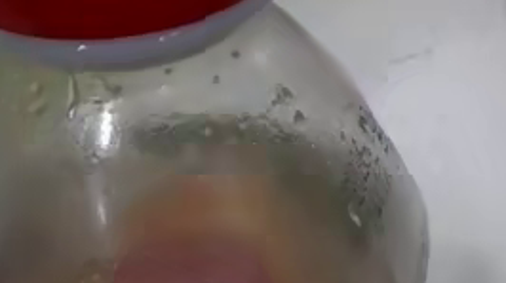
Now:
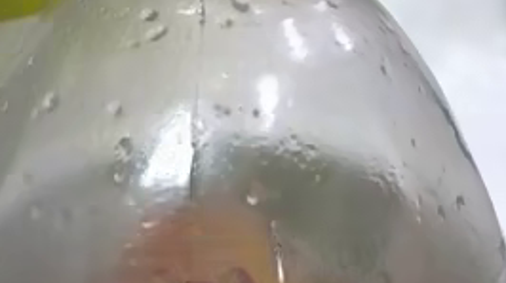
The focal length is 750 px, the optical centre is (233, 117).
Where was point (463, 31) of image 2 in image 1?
[462, 27]
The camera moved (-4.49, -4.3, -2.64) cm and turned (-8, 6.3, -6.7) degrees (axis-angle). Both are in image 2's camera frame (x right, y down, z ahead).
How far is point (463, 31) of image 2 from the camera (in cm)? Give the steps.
Match in image 1: (462, 27)
Lens distortion: small
Without the rotation = (462, 27) rotated by (8, -6.3, 6.7) degrees = (394, -55)
Disparity in y = -55 − 31 = -86 px
Pixels from centre = -55 − 117 = -172 px
Depth = (focal length × move down − pixels from centre × move ahead) / disparity = (750 × (-4.3) − (-172) × (-2.64)) / (-86) = (-3225 − 454.08) / (-86) = -3679.08 / (-86) = 42.8 cm
